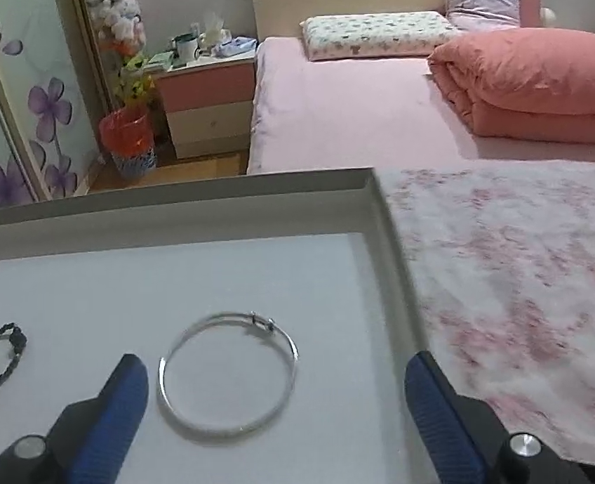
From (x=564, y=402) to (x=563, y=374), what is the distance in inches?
0.64

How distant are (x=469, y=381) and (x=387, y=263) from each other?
3.12 inches

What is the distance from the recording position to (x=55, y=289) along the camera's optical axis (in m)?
0.258

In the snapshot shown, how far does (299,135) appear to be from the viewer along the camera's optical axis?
1098 millimetres

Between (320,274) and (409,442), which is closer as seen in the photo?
(409,442)

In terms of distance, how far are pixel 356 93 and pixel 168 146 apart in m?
1.122

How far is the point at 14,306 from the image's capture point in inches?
9.71

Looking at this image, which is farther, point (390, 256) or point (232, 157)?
point (232, 157)

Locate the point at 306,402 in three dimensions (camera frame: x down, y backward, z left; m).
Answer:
(0.072, -0.184, -0.004)

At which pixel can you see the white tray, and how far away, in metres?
(392, 244), 0.227 metres

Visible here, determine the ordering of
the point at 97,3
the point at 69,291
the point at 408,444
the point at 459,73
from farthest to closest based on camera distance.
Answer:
the point at 97,3 > the point at 459,73 > the point at 69,291 > the point at 408,444

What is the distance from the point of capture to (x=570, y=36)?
3.160 ft

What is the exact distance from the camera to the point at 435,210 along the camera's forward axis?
29.1cm

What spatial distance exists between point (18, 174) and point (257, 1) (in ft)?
4.260

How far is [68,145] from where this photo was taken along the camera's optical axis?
1709 millimetres

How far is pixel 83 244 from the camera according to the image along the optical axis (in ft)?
0.946

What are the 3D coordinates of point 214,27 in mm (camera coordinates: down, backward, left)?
(-1005, -1820, 379)

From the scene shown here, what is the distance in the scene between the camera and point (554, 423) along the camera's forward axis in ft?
0.518
